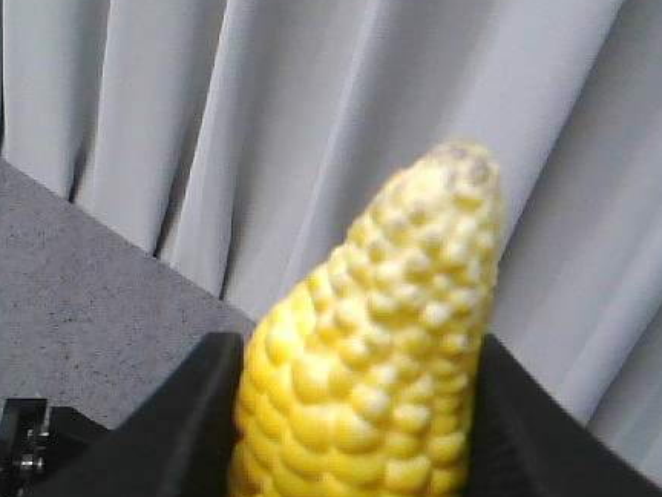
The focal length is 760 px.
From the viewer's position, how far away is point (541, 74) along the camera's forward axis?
1.747 feet

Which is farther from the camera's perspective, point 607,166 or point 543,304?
point 543,304

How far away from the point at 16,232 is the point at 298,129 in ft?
1.11

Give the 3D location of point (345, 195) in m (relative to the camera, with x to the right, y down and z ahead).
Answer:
(0.013, -0.047, 0.672)

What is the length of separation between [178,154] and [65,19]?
17.4 cm

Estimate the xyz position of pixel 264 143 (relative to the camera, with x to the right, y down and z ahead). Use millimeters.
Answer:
(-64, -102, 729)

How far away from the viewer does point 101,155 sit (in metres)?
0.81

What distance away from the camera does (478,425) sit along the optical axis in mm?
106

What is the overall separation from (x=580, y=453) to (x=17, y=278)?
30.05 inches

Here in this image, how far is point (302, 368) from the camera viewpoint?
10.3 centimetres

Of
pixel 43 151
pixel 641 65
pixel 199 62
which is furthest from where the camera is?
pixel 43 151

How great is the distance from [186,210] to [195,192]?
0.03 m

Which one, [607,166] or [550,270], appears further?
[550,270]

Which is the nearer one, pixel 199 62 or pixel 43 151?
pixel 199 62

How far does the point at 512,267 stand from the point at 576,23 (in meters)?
0.22

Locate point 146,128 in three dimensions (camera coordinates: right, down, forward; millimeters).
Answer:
(-184, -121, 762)

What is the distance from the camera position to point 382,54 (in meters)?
0.58

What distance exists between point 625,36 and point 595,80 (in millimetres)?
39

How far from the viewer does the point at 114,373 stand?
2.307 feet

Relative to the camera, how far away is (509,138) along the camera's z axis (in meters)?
0.56

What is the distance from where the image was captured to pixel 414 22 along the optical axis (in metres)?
0.57

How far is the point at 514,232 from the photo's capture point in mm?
629

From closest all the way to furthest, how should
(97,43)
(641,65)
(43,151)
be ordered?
(641,65)
(97,43)
(43,151)
